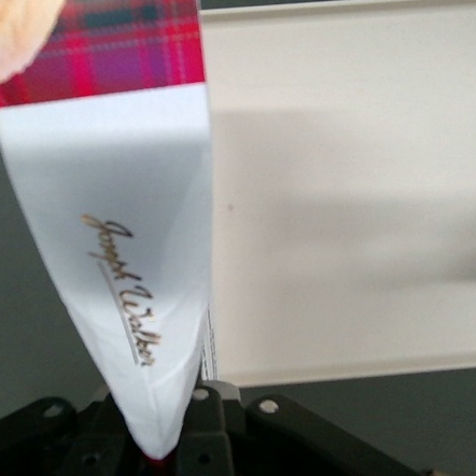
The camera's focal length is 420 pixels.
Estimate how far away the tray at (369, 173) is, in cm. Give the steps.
Real size: about 27.5 cm
Edge pixels: (371, 0), (387, 374)
Apparent size = sqrt((387 - 371)^2 + (374 - 0)^2) = 374 px
Distance = focal length * real size / apparent size = 420 * 27.5 / 374 = 30.9 cm
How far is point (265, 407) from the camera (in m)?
0.107
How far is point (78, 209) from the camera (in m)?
0.085
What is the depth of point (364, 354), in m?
0.327
